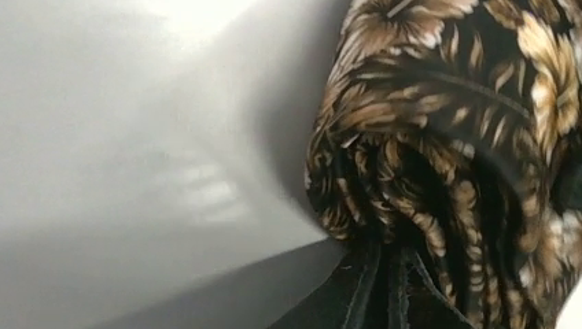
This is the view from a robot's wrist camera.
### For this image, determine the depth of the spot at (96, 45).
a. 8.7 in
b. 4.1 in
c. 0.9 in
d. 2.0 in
b

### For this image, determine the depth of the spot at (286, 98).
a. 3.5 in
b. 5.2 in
b

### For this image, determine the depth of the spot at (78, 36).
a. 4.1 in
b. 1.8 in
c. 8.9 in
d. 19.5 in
a

